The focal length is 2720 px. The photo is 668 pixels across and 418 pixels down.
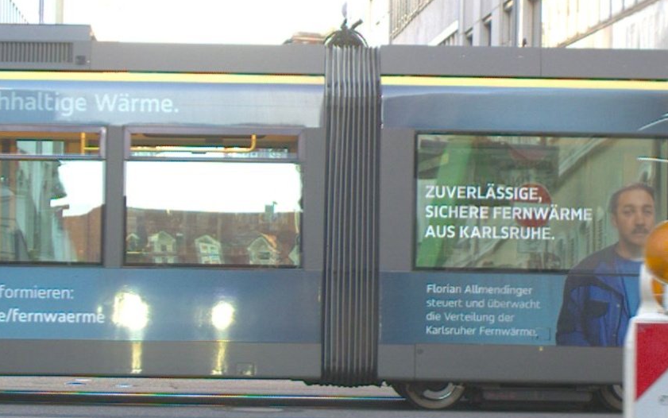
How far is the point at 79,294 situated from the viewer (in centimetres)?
2438

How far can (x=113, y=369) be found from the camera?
24.4 meters

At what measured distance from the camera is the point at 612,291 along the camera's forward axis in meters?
24.6

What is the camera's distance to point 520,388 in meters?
24.5

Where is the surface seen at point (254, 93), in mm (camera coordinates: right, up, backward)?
(-716, 1040, -24647)

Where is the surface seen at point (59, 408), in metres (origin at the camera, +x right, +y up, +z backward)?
(-2.53, -1.84, -25.06)

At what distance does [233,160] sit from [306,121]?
175 centimetres

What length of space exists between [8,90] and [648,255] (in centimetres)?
595

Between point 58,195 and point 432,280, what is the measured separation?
4458 millimetres

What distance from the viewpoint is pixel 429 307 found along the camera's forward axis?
2453 cm

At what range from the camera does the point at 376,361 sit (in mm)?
24551

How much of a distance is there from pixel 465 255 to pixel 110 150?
165 inches

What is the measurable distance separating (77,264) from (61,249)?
0.19 metres

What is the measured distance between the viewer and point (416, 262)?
24.6 m

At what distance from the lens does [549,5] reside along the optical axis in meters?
54.5

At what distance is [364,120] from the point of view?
24.6 m

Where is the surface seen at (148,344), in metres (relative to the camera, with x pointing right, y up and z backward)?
(-1.67, -1.21, -24.38)

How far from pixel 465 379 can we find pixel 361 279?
130 centimetres
